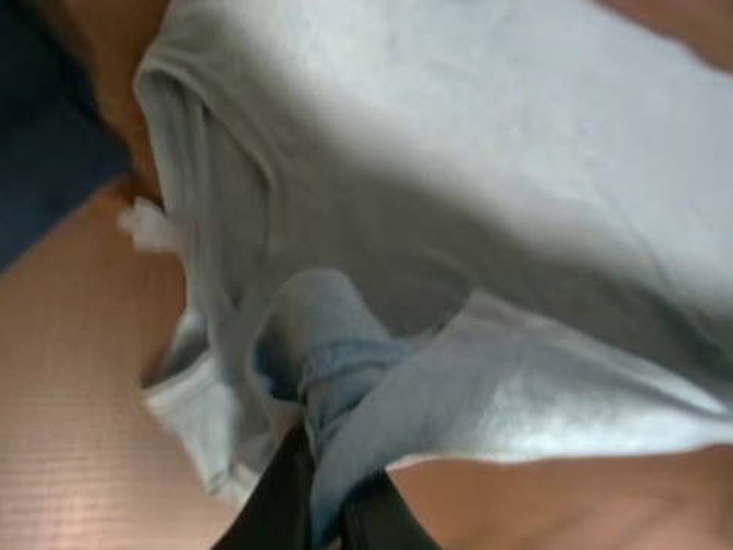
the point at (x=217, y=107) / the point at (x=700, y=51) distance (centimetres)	43.9
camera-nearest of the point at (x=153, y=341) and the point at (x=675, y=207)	point at (x=153, y=341)
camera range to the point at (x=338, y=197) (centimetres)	31.0
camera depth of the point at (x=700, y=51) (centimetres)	46.5
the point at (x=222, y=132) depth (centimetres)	27.4
